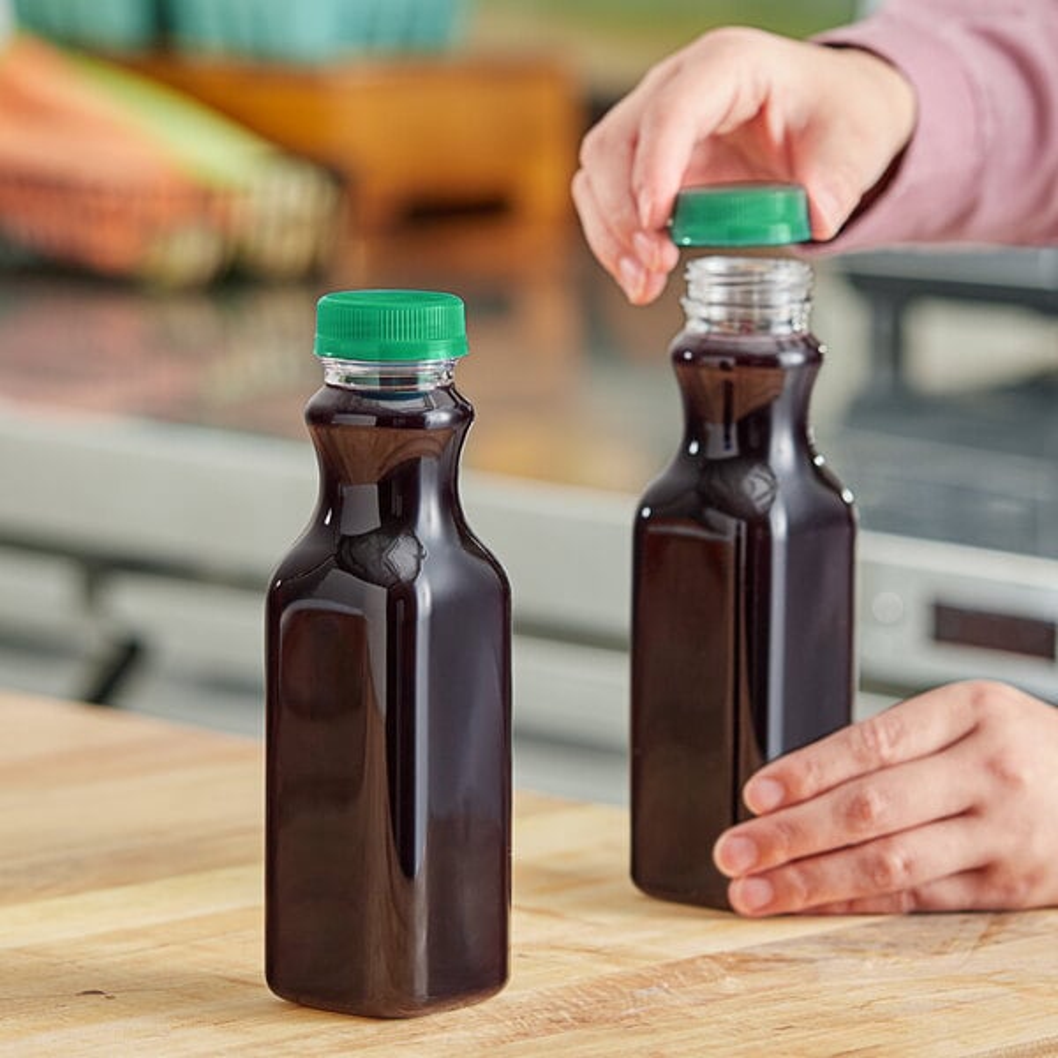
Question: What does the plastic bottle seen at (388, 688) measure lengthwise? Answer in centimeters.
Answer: 19.7 cm

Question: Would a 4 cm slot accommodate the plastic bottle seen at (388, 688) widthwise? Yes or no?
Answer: No

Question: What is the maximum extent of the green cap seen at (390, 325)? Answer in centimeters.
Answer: 4.0 cm

